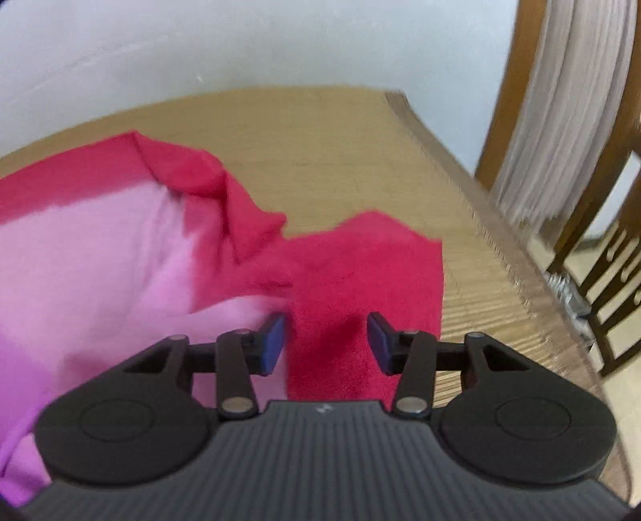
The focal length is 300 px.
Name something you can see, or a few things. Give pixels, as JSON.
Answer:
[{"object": "wooden chair", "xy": [613, 280]}, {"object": "pale curtain", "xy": [561, 120]}, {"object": "cloth", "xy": [360, 273]}]

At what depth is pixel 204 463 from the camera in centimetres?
4.4

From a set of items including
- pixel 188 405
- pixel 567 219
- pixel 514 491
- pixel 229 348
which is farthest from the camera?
pixel 567 219

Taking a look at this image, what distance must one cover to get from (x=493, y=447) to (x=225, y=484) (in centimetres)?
5.2

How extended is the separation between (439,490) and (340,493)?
0.057 ft

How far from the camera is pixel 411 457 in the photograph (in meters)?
0.05

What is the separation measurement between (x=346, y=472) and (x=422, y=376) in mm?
36

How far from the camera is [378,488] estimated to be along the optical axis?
0.135 ft

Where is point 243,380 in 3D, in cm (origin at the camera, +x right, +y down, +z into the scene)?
(-2.1, 2.7, 7.1)

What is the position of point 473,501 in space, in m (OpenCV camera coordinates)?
(0.025, 0.039, 0.036)

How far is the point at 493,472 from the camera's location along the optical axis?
41mm

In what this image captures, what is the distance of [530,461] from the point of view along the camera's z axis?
40mm

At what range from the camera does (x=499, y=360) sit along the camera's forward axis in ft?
0.26

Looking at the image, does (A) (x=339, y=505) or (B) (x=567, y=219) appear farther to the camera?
(B) (x=567, y=219)

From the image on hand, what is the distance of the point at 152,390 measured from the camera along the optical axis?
0.06m

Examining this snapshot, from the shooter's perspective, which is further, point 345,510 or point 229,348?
point 229,348

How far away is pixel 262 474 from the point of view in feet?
0.14
